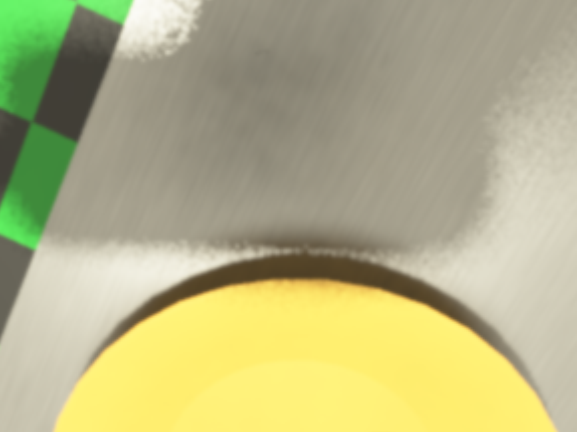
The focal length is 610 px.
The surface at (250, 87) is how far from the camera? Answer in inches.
9 inches
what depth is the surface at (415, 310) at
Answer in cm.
23 centimeters
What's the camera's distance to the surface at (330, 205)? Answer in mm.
240 millimeters
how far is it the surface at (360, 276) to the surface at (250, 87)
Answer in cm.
9 centimeters
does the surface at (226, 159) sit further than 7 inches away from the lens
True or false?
True
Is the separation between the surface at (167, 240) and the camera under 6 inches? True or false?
False
